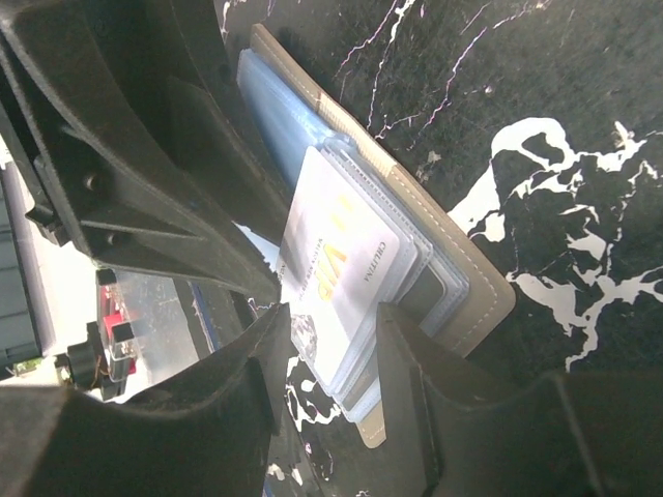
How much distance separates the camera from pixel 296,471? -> approx. 11.2 in
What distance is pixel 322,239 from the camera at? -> approx. 6.4 in
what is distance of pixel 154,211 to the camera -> approx. 6.7 in
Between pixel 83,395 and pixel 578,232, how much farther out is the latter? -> approx. 2.6 in
